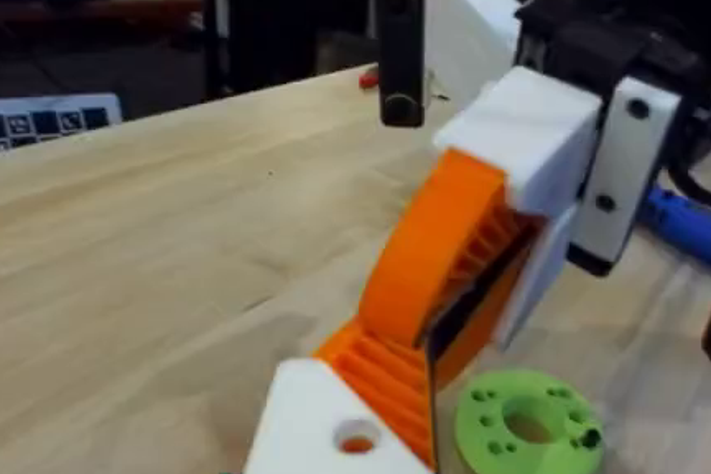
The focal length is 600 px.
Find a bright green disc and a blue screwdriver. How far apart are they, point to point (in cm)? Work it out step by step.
Bright green disc: at (527, 423), depth ≈ 38.3 cm
Blue screwdriver: at (706, 234), depth ≈ 58.1 cm
Gap across the image ≈ 24.7 cm
Depth gap = 58.1 - 38.3 = 19.8 cm
Straight-line distance = √(gap across the image² + depth gap²) = √(24.7² + 19.8²) = 31.7 cm
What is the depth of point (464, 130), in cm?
16.9
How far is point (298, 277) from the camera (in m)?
0.470
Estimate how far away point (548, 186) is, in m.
0.177
